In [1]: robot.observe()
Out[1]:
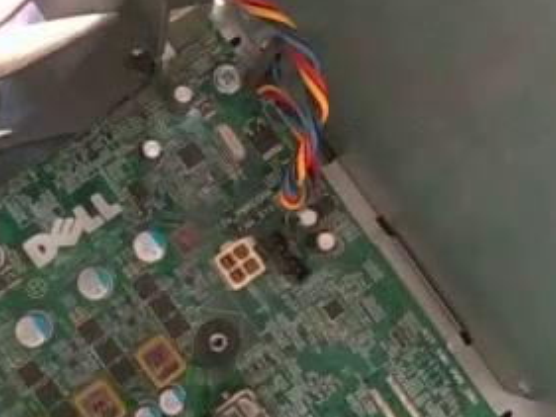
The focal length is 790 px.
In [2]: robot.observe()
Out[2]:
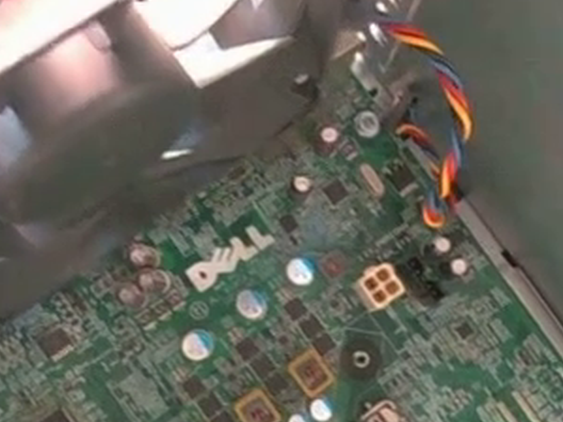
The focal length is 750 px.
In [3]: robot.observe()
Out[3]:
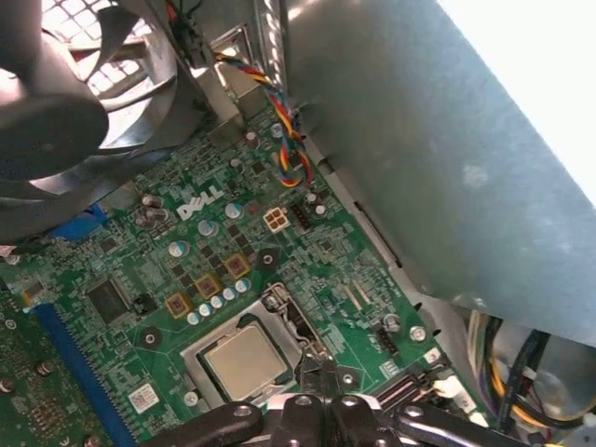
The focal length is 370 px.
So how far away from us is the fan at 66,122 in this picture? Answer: 102 mm.
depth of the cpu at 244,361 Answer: It's about 188 mm away.
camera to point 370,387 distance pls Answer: 194 mm, roughly.
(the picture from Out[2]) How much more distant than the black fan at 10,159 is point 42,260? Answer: About 52 mm further away.
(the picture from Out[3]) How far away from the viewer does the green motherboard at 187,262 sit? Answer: Maybe 200 mm.
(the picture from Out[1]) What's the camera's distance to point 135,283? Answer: Estimated at 206 mm.
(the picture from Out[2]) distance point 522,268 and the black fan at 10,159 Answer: ~170 mm
